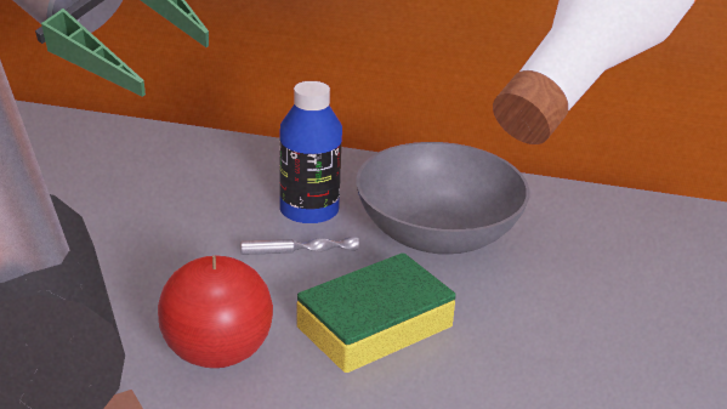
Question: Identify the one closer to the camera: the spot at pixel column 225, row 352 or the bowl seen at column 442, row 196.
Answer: spot at pixel column 225, row 352

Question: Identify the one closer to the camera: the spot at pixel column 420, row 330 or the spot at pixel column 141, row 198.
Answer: spot at pixel column 420, row 330

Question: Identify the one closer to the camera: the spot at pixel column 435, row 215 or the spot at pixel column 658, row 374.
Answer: spot at pixel column 658, row 374

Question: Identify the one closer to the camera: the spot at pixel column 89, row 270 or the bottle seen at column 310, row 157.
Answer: spot at pixel column 89, row 270

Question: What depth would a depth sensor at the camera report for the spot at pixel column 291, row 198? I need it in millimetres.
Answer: 947

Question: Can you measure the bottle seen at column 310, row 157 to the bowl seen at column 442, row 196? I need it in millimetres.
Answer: 140

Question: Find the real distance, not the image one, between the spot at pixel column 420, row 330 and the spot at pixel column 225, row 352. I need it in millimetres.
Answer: 153

